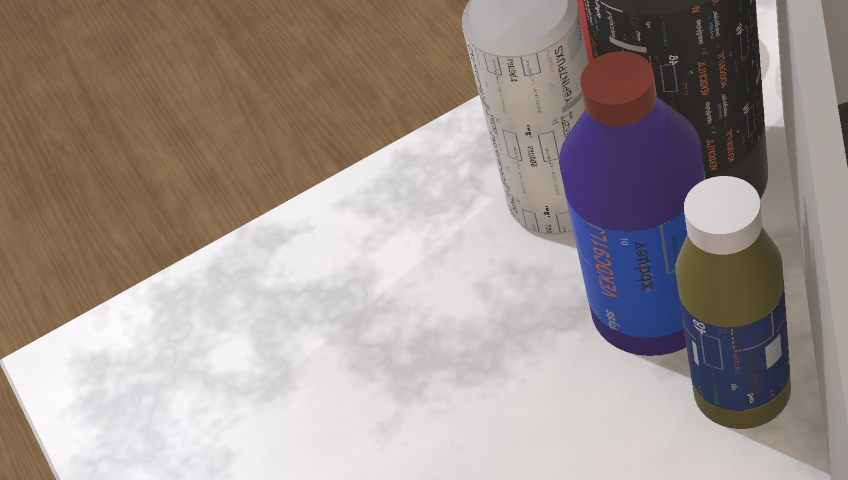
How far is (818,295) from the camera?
687 millimetres

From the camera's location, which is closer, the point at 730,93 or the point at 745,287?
the point at 745,287

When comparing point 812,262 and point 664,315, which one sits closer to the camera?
point 812,262

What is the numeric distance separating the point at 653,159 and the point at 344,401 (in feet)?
0.670

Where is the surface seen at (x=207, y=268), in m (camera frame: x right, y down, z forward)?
(-0.112, 0.015, 0.896)

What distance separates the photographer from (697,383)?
763 millimetres

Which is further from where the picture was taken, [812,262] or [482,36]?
[482,36]

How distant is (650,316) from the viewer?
0.782 metres

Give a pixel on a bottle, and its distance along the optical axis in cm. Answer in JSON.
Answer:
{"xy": [630, 202], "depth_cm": 72.3}

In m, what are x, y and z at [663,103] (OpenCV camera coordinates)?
(0.101, -0.058, 0.728)

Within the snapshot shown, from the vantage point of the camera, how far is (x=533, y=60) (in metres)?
0.765

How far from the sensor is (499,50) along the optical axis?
0.765 m

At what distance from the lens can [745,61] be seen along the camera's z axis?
77.4 cm

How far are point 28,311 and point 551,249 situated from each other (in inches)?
47.74

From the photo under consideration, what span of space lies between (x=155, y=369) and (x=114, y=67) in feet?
4.525

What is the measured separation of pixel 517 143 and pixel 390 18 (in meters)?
1.352

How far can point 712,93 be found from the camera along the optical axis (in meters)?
0.773

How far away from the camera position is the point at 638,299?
2.535 ft
